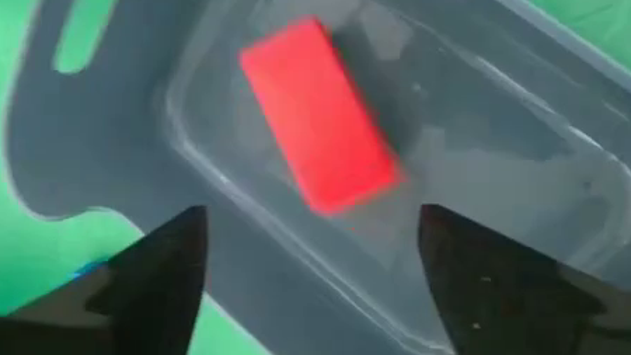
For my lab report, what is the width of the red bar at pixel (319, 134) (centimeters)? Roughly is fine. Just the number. 3
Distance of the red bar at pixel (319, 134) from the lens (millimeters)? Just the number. 152
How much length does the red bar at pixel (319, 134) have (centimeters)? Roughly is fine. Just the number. 6
